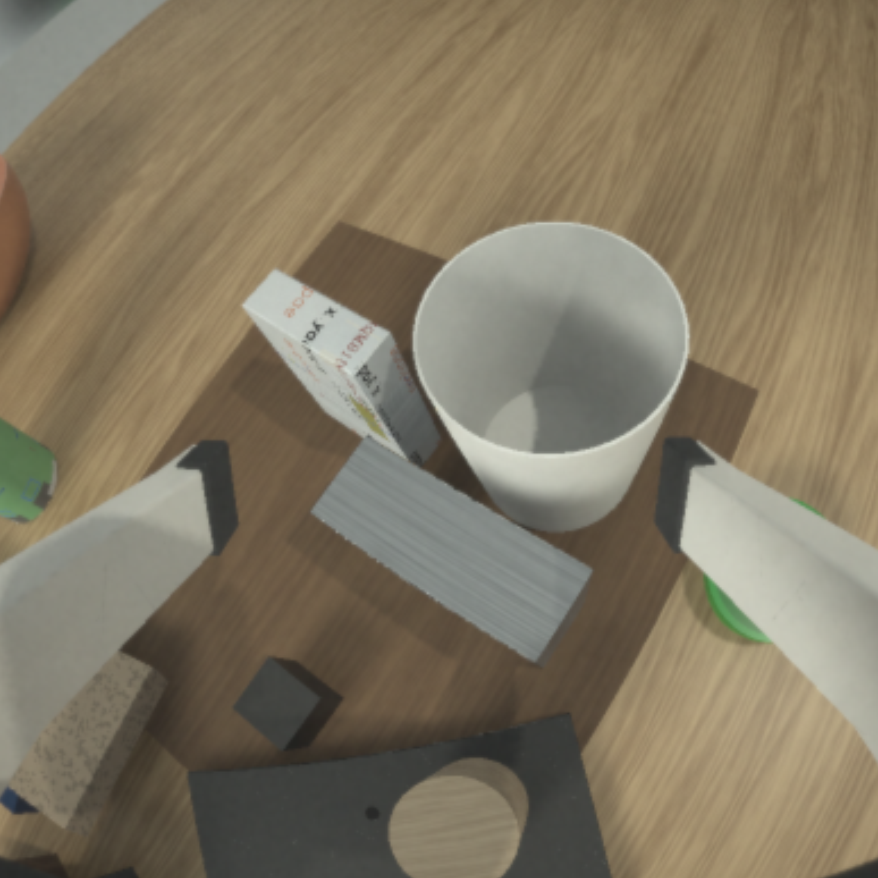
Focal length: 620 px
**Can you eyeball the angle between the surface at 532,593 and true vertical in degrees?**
90°

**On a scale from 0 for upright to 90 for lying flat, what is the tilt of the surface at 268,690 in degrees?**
90°

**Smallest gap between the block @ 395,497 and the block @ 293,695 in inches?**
2.4 in

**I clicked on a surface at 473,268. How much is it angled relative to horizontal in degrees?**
87°

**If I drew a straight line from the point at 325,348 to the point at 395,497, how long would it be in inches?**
2.2 in

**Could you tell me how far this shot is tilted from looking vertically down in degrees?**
25°

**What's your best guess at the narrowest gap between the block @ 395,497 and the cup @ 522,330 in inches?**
0.4 in

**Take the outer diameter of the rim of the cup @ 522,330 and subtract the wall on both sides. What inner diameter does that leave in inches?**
3.3 in

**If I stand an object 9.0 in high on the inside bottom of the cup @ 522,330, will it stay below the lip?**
no

